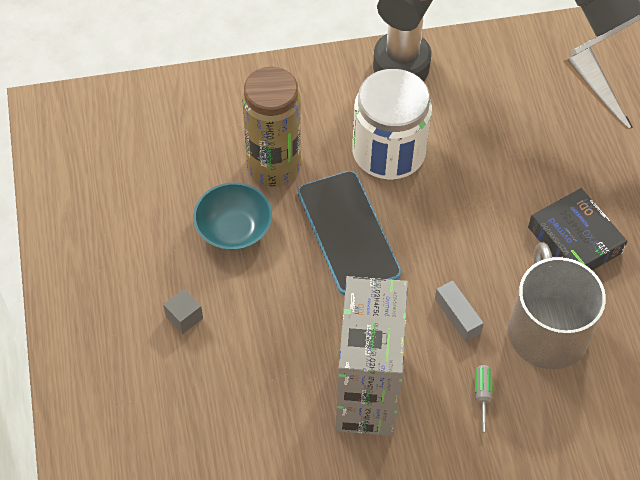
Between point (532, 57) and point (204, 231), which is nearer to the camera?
point (204, 231)

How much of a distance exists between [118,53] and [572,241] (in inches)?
63.52

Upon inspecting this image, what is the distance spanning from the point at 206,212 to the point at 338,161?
0.170 metres

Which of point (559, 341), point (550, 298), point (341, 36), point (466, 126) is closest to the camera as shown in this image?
point (559, 341)

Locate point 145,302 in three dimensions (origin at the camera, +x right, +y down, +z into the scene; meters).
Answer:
(-0.191, 0.068, 1.388)

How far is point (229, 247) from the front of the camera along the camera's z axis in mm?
1395

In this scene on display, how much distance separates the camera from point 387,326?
1205mm

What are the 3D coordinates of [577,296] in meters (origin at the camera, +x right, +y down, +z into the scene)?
(0.277, 0.061, 1.365)

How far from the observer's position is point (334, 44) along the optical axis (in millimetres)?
1579

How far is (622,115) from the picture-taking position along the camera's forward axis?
1391 millimetres

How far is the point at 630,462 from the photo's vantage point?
129.7cm

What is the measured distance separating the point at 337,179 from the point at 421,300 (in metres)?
0.179

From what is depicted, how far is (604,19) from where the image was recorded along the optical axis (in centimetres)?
137.1

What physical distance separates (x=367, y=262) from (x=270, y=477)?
0.268m

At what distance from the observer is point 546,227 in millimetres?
1411

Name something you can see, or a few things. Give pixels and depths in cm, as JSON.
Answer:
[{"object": "bowl", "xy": [232, 215], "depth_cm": 144.3}]

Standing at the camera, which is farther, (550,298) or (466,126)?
(466,126)

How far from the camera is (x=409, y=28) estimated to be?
1.447 metres
